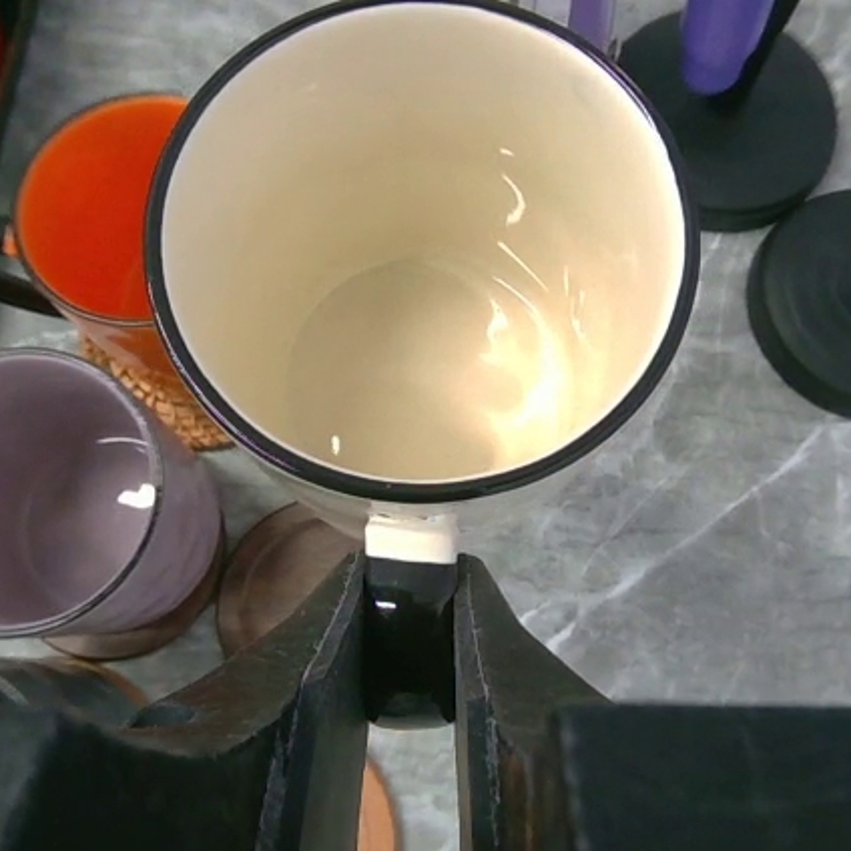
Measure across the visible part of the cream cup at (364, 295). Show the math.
Actual size ≈ 8.6 cm
Edge pixels: (219, 420), (623, 74)
Size in pixels = √((623 - 219)² + (420 - 74)²) = 532 px
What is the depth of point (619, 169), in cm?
13.6
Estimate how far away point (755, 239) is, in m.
0.37
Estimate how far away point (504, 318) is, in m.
0.17
